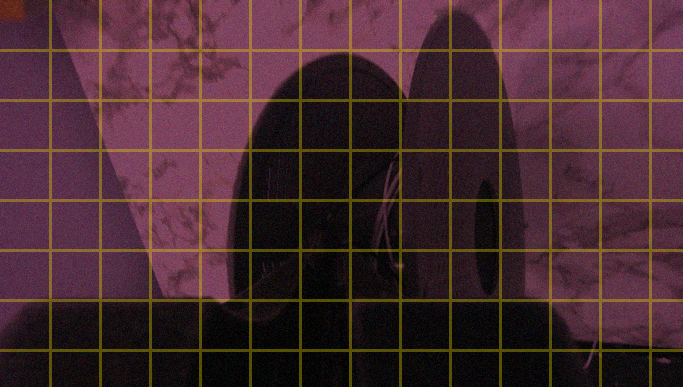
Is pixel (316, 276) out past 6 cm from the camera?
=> Yes
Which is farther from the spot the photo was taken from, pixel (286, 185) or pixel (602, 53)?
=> Pixel (602, 53)
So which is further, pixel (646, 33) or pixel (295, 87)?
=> Pixel (646, 33)
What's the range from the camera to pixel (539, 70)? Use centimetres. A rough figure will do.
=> 22 cm
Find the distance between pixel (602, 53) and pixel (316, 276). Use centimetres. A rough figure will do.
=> 21 cm
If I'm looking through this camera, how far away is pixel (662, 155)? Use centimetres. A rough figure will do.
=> 20 cm
